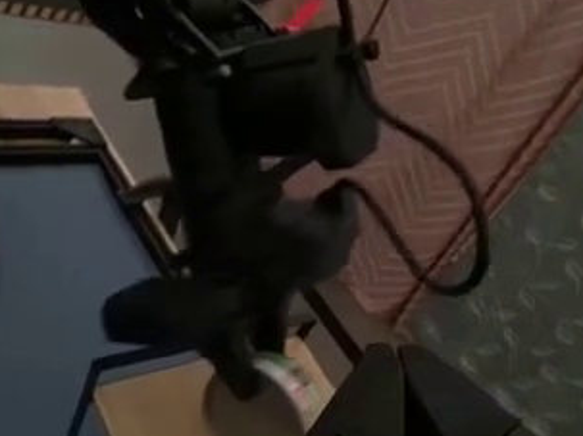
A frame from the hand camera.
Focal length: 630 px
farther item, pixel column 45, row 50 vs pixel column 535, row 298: pixel column 45, row 50
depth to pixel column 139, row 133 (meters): 2.53
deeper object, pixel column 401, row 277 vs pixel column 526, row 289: pixel column 401, row 277
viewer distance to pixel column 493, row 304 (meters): 1.89
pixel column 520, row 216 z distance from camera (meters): 1.79
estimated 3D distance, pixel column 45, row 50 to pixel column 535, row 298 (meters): 2.13
